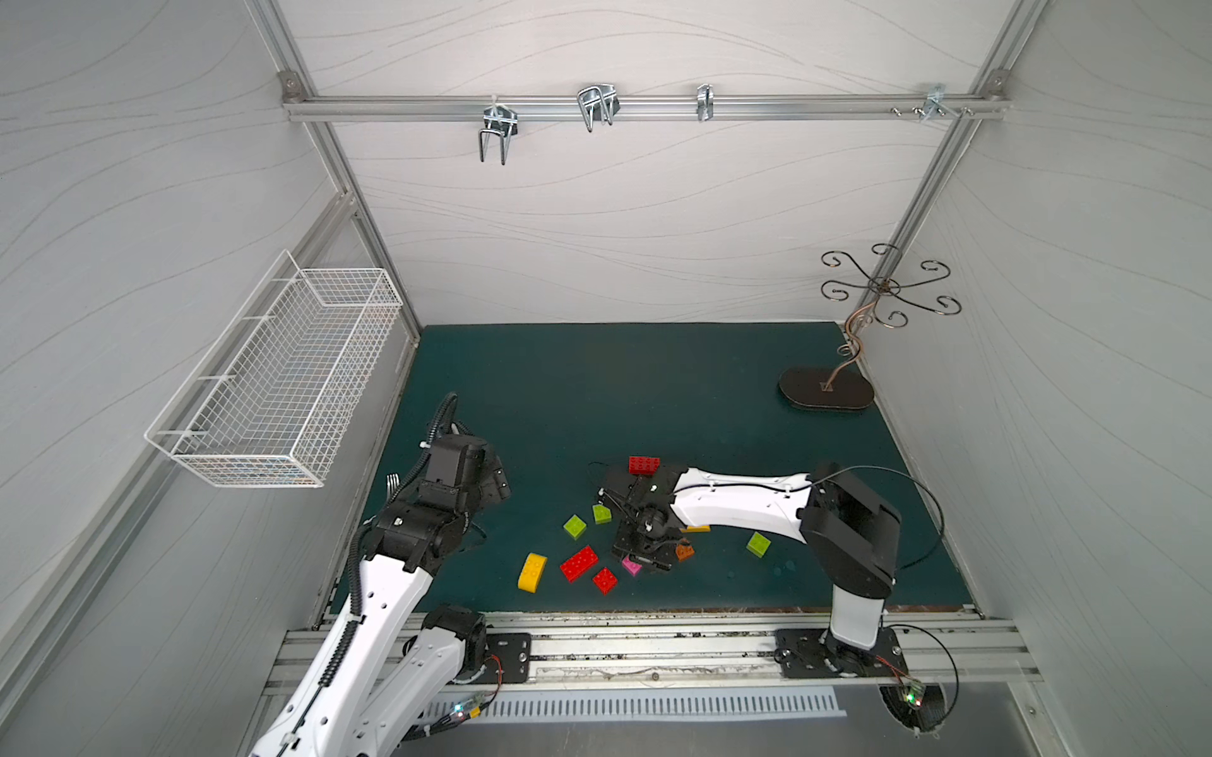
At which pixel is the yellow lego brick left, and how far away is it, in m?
(534, 564), 0.832 m
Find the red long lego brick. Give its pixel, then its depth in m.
(576, 567), 0.826 m
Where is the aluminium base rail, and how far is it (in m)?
(588, 650), 0.766 m
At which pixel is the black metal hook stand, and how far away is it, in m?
(810, 387), 1.100 m
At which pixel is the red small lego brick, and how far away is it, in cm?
(605, 580), 81.3 cm
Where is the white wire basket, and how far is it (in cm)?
(274, 396), 69.9 cm
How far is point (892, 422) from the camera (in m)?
1.114
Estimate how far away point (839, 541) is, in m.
0.464
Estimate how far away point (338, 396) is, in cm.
64.5
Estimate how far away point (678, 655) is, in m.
0.765
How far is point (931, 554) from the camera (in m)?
0.486
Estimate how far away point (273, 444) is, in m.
0.651
